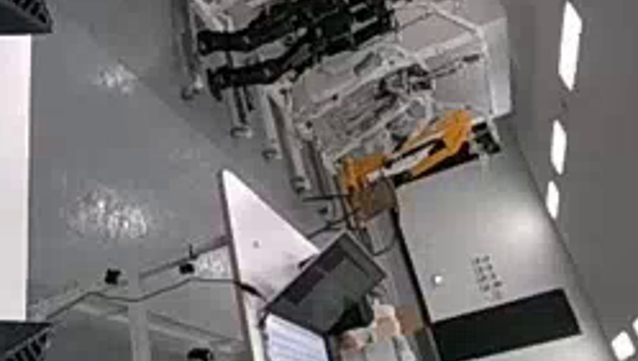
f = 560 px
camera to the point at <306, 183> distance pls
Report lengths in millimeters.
Approximately 4653 mm
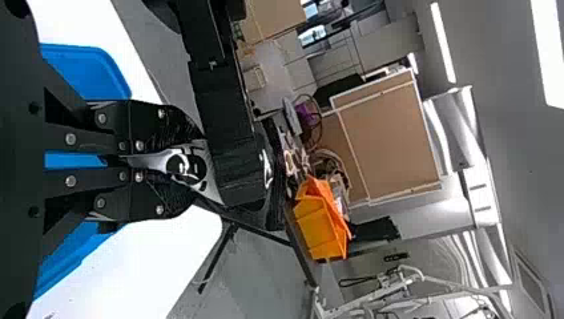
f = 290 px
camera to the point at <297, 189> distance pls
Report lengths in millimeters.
Approximately 1280 mm
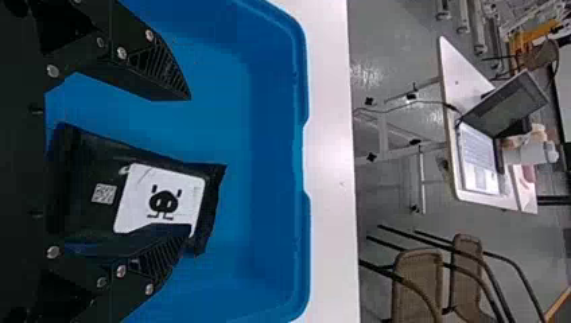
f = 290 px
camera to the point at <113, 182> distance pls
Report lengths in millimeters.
Approximately 226 mm
